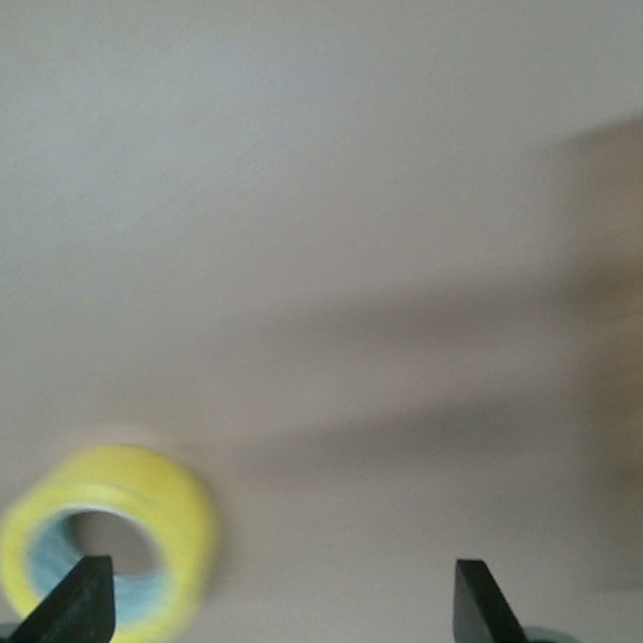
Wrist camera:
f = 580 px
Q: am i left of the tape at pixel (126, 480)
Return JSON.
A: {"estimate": false}
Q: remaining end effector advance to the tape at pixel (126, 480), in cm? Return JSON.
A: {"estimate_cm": 15.4}
